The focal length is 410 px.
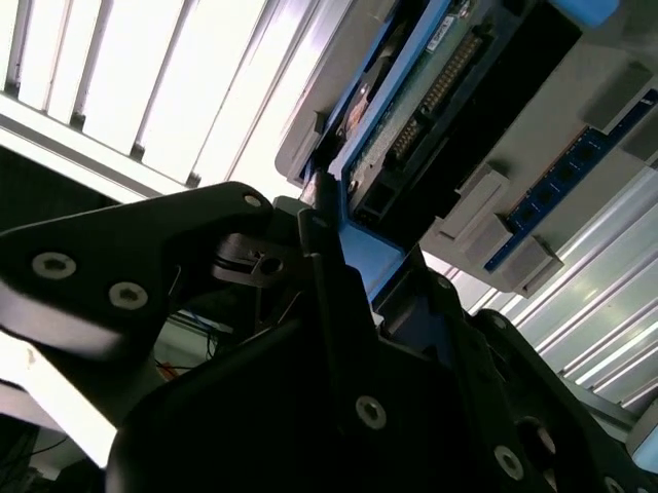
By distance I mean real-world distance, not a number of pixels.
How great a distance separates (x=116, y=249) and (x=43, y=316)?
0.017m

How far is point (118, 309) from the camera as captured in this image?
0.217 ft

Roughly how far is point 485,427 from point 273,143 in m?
0.224

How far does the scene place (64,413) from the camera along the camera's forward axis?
6.6 centimetres

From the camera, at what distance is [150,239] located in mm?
82

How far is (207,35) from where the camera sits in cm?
23.0

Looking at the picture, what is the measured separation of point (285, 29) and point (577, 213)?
22.3 centimetres

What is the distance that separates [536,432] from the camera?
92 mm

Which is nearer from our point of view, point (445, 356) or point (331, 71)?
point (445, 356)

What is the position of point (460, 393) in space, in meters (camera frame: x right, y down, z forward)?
(0.026, 0.029, 0.078)

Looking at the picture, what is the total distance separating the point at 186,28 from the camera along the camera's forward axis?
22.8 centimetres

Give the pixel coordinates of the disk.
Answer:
(432, 92)

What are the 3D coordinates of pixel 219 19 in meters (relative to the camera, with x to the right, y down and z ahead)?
(-0.060, -0.126, 0.225)

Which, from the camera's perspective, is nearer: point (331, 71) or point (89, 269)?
point (89, 269)

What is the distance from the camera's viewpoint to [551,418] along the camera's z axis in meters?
0.094

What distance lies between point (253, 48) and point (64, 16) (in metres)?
0.107

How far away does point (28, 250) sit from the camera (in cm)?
6.8

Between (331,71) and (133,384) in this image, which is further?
(331,71)
